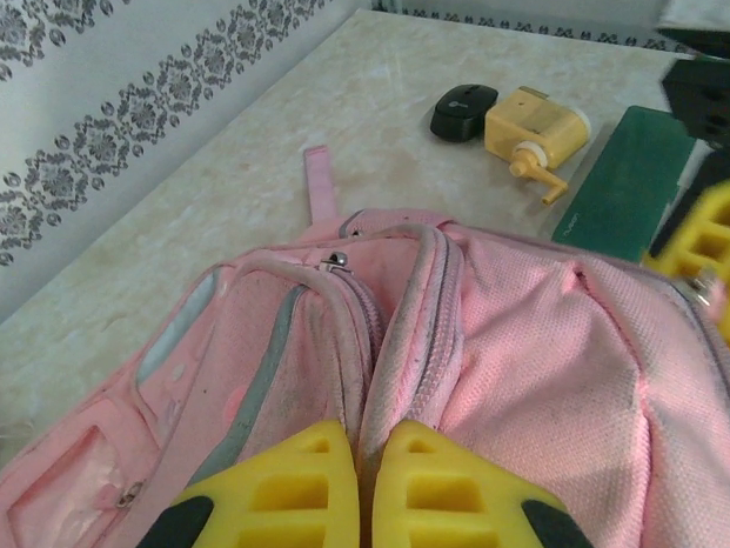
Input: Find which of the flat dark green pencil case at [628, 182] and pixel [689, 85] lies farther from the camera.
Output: Of the two, the flat dark green pencil case at [628, 182] and pixel [689, 85], the farther is the flat dark green pencil case at [628, 182].
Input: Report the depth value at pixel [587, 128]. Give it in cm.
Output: Pixel [587, 128] is at a depth of 43.6 centimeters.
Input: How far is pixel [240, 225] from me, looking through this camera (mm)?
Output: Seen from the camera, pixel [240, 225] lies at a depth of 491 millimeters.
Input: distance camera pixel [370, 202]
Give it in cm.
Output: Pixel [370, 202] has a depth from the camera of 47.6 centimeters.
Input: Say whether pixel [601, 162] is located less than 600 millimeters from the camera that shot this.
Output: Yes
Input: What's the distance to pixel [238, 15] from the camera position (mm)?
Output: From the viewpoint of this photo, pixel [238, 15] is 583 millimeters away.
